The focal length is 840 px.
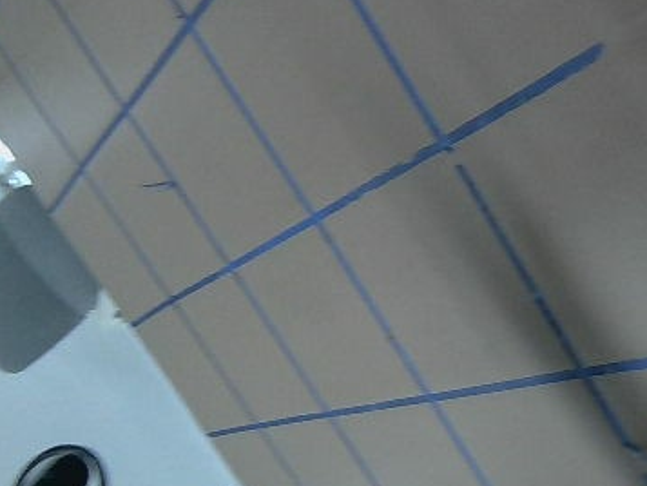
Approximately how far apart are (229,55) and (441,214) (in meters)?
0.290

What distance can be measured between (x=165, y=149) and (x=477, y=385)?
504mm

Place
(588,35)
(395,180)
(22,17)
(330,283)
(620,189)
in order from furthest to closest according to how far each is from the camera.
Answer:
(22,17), (330,283), (395,180), (620,189), (588,35)

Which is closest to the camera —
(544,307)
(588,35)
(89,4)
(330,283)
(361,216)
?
(588,35)

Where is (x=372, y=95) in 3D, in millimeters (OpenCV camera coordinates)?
(44, -132, 764)

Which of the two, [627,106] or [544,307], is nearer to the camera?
[627,106]

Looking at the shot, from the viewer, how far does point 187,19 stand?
0.917m

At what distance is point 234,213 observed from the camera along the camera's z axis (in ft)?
3.449

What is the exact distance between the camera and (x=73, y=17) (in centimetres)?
109.7

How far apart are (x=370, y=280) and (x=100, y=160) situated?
1.741ft

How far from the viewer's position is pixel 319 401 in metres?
1.146

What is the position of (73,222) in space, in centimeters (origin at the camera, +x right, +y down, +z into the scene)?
(-41.8, -3.3, 146.1)

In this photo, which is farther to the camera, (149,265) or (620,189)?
(149,265)

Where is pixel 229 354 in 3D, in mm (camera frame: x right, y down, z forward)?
(-142, 169, 1284)

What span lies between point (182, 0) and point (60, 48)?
1.070 ft

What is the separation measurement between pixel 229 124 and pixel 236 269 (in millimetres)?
235

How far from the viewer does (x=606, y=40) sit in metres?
0.564

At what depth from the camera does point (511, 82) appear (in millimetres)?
640

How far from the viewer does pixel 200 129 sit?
1.011 metres

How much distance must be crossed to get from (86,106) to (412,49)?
2.089ft

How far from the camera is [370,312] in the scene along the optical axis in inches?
37.08

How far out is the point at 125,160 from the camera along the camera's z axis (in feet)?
3.917

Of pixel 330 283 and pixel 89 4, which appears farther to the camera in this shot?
pixel 89 4
